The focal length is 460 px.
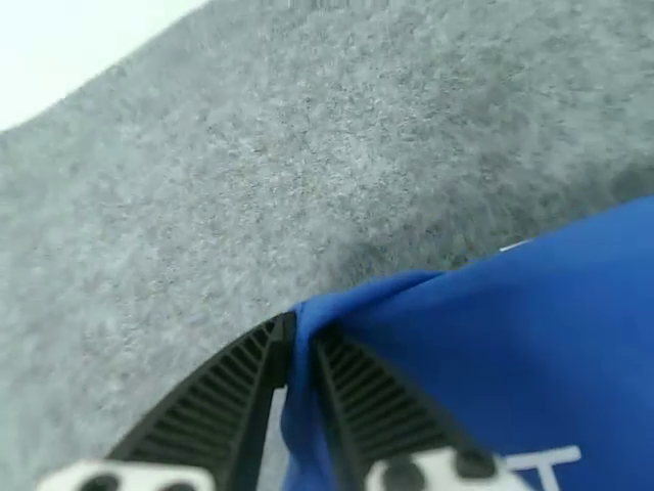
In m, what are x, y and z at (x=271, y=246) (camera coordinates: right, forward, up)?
(-0.023, 0.195, 0.000)

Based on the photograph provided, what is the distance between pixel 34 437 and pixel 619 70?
0.281m

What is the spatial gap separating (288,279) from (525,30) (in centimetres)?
14.2

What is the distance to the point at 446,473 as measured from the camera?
0.074 meters

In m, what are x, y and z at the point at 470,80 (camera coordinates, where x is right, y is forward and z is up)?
(0.060, 0.192, 0.069)

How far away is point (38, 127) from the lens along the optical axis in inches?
10.20

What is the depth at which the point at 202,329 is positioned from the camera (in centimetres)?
19.2

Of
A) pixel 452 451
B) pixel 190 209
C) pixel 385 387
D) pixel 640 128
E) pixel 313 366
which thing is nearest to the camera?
pixel 452 451

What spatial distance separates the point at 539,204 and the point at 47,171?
0.787ft

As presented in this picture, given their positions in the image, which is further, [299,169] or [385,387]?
[299,169]

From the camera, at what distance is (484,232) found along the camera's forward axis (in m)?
0.171

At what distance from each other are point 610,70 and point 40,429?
0.275 meters

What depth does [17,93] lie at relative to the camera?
254 millimetres

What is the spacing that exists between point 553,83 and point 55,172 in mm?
241

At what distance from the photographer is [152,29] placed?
254 mm

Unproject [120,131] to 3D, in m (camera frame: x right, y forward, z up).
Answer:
(-0.107, 0.240, 0.060)

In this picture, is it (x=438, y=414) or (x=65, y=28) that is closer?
(x=438, y=414)

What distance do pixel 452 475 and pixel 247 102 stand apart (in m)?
0.192

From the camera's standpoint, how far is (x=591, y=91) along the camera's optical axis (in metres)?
0.176

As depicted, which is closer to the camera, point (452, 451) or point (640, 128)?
point (452, 451)

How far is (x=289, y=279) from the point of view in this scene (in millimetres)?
188

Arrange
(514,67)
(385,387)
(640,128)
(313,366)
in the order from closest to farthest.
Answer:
(385,387) < (313,366) < (640,128) < (514,67)

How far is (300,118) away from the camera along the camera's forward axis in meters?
0.211
